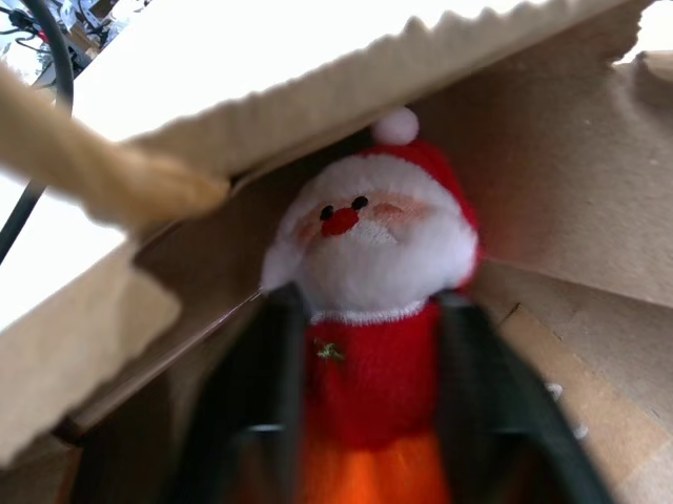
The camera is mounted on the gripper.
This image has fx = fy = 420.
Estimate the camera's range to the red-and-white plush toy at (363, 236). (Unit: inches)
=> Looks like 3.5in.
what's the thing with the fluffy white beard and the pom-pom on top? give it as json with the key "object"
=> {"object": "santa plush toy"}
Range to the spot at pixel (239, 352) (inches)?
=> Looks like 3.1in.
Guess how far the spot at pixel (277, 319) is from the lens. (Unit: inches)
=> Depth: 3.3in.
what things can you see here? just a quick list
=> santa plush, cardboard box, gripper fingers, black cable
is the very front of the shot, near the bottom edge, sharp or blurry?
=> blurry
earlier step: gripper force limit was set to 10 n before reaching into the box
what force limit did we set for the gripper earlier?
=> the gripper force limit was set to 10 n.
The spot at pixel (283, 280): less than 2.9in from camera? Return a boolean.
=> False
